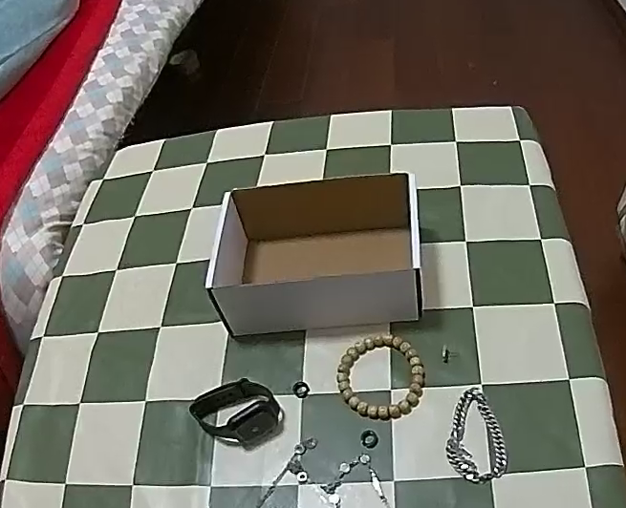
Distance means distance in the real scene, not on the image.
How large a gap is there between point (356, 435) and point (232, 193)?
0.259 meters

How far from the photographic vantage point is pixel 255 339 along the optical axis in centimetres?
53.6

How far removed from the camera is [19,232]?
2.280 ft

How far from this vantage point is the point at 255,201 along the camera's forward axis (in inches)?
22.66

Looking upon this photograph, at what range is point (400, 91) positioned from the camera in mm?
1532

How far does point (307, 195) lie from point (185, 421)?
23.5cm

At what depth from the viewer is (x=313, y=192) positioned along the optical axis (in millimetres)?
565

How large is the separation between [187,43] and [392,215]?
5.341 ft

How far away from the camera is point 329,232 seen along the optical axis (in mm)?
602

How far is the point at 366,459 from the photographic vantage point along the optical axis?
0.439m

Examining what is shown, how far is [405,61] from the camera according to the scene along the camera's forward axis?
1.632 metres

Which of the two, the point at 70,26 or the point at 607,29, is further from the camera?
the point at 607,29

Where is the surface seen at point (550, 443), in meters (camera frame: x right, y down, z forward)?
(0.184, 0.148, 0.417)

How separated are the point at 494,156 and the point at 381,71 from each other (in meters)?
1.050

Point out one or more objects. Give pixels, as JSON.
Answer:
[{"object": "box", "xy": [318, 271]}]

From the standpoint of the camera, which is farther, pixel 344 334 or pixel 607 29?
pixel 607 29

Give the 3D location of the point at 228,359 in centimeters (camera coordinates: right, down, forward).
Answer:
(-7.8, 9.2, 52.8)

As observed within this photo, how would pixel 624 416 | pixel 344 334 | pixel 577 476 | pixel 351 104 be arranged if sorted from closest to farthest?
pixel 577 476 < pixel 344 334 < pixel 624 416 < pixel 351 104
